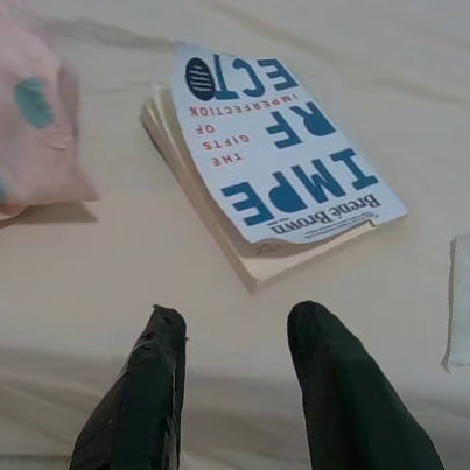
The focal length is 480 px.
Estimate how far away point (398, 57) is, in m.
0.466
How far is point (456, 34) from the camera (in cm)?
48.3
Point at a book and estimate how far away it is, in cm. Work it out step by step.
Position in the image: (276, 183)
Edges: (194, 45), (327, 249)
Apparent span = √((327 − 194)² + (249 − 45)²) = 244 px
Real span ≈ 19.5 cm
Distance = focal length × real span ÷ apparent span = 480 × 19.5 ÷ 244 = 38.4 cm
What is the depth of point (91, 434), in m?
0.069
